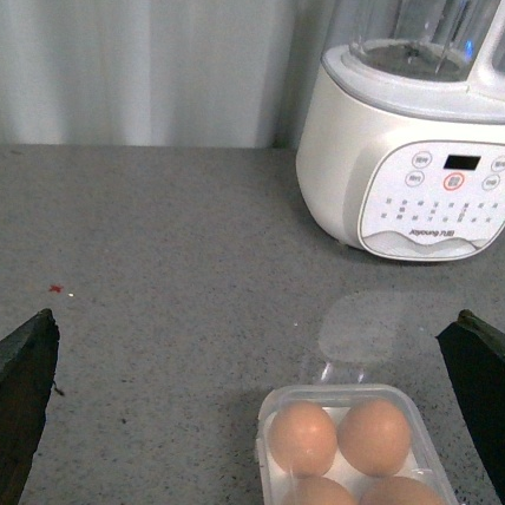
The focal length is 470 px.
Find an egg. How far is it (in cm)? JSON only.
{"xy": [303, 431], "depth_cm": 27.8}
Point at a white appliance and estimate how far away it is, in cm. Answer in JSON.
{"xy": [408, 175], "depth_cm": 43.2}
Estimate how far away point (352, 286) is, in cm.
47.8
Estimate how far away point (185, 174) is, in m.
0.650
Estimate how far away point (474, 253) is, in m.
0.489
